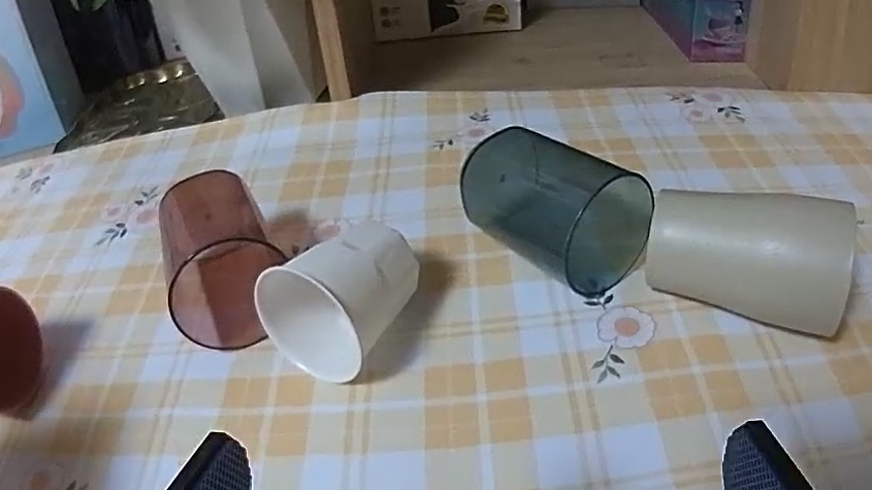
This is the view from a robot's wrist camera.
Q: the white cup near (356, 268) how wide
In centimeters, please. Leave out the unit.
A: 5.4
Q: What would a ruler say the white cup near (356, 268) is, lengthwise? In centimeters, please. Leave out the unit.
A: 8.4
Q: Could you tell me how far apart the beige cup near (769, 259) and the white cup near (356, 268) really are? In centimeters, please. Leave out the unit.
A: 19.6
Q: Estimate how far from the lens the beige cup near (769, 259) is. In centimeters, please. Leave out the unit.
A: 28.6
